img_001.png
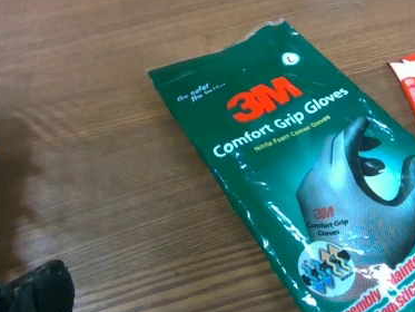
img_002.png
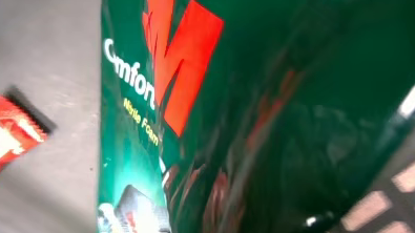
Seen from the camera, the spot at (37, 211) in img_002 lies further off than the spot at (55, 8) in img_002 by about 56 mm.
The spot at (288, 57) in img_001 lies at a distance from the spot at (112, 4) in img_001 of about 226 mm.
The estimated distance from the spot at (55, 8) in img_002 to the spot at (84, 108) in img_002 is 54 mm.
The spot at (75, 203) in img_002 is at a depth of 220 mm.
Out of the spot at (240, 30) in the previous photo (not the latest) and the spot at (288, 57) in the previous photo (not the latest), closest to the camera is the spot at (288, 57) in the previous photo (not the latest).
